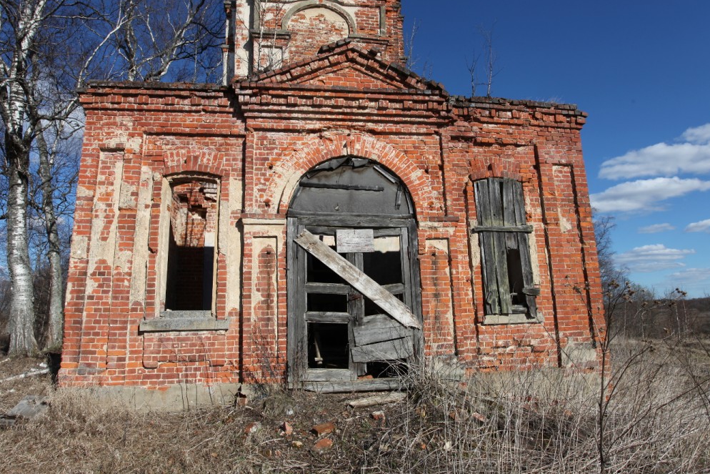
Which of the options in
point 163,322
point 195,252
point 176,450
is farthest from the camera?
point 195,252

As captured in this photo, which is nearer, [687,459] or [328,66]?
[687,459]

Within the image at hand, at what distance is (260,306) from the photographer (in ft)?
20.4

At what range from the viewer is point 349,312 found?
647cm

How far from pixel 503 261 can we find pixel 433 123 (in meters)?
2.52

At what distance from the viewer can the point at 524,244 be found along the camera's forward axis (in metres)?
7.38

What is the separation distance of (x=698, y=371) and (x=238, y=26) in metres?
12.6

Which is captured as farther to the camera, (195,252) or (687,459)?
(195,252)

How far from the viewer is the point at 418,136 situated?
714 centimetres

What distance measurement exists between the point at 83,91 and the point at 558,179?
7871mm

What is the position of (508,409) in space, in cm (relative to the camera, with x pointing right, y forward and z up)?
(155, 452, -174)

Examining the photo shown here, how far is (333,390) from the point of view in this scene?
612 centimetres

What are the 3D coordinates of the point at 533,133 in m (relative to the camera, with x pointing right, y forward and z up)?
(3.14, 7.75, 1.82)

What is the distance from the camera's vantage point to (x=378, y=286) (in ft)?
21.5

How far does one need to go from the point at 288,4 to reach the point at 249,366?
10.00 m

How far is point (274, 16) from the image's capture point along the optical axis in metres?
11.8

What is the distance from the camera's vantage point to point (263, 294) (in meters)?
6.26

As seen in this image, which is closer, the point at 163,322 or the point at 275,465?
the point at 275,465

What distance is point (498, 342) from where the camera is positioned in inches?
271

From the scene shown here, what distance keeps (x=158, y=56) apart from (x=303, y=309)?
14.0m

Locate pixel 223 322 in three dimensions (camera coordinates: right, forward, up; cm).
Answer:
(-185, 619, -120)

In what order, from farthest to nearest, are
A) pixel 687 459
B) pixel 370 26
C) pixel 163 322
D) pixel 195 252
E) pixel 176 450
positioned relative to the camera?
pixel 370 26
pixel 195 252
pixel 163 322
pixel 176 450
pixel 687 459

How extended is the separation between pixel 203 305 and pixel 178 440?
102 inches
